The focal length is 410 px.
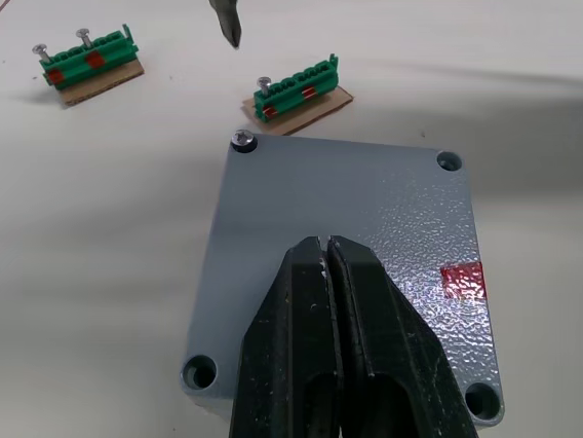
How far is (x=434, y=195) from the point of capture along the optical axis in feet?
0.38

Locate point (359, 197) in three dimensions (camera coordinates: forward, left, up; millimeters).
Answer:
(113, -19, 6)

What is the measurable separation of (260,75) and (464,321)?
0.17 metres

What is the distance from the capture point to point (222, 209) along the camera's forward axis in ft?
0.36

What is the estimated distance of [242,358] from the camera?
6.5 cm

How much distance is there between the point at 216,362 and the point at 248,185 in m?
0.05

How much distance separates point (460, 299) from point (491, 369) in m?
0.02

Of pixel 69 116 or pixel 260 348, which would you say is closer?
pixel 260 348

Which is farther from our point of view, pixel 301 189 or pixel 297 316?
pixel 301 189

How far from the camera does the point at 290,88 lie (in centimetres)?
19.4

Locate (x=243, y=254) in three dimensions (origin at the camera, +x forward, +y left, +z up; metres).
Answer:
(0.103, 0.012, -0.009)

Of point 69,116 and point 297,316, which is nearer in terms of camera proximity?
point 297,316

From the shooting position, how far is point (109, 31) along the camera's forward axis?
9.67 inches

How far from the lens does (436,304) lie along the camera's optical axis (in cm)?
9.8

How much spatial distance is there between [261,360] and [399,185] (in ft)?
0.23

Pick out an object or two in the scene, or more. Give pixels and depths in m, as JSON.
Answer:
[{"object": "flat grey lid", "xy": [366, 196], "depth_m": 0.114}]

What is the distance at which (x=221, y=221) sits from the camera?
0.355 ft

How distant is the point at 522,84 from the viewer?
0.740 ft
